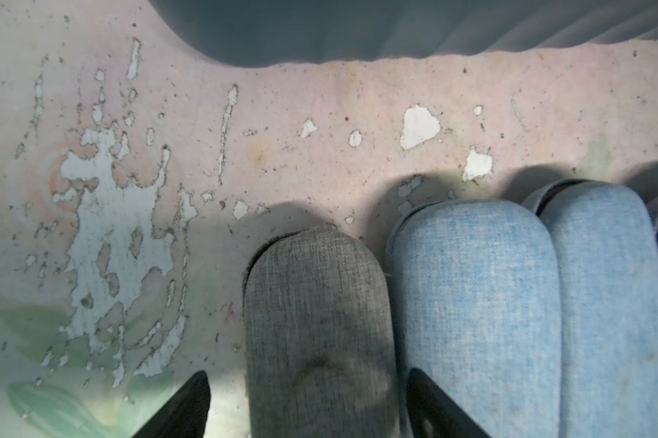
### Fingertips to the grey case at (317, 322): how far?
approx. 2.0 cm

